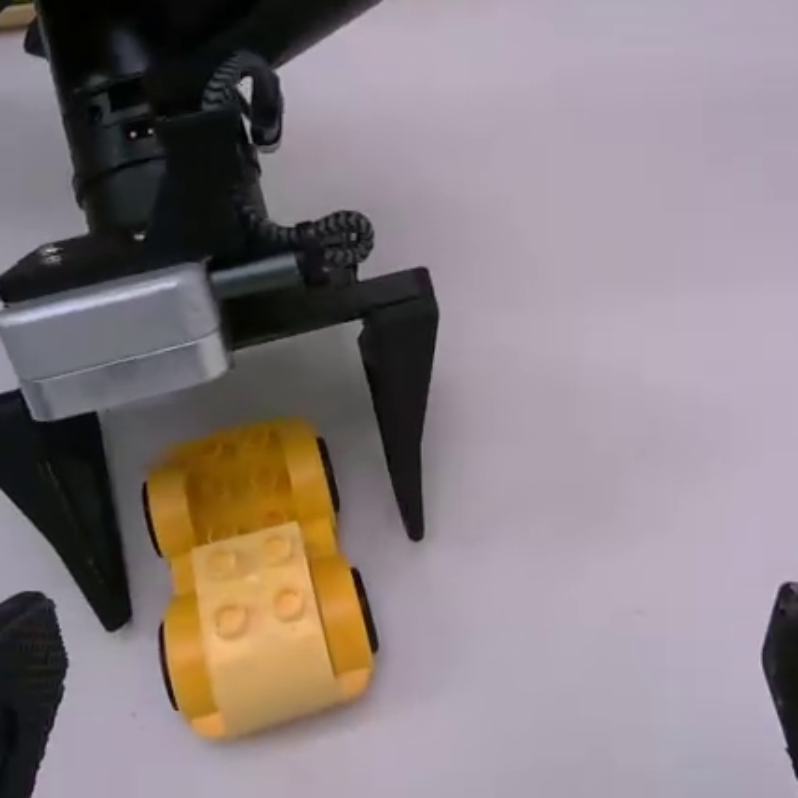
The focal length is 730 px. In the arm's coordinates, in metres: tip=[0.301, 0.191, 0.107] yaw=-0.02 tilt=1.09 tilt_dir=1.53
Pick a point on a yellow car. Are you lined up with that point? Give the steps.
Yellow car: pixel (256, 584)
Going straight down, the gripper lands at: (396, 778)
Gap right in the image ≈ -0.040 m
Gap up in the image ≈ 0.043 m
Image right, in the arm's axes = (cos(yaw), sin(yaw)) = (cos(-0.02), sin(-0.02)) = (1.000, -0.020)
Image up, in the arm's axes = (-sin(yaw), cos(yaw)) = (0.020, 1.000)
Move = gap right * image right + gap up * image up = -0.040 * (1.000, -0.020) + 0.043 * (0.020, 1.000) = (-0.039, 0.044) m
Goal = tip + move = (0.301, 0.191) + (-0.039, 0.044) = (0.262, 0.235) m
Length of the move = sqrt((-0.039)^2 + 0.044^2) = 0.059 m
Lined up (within 0.02 m)? 0.059 >= 0.02, so no
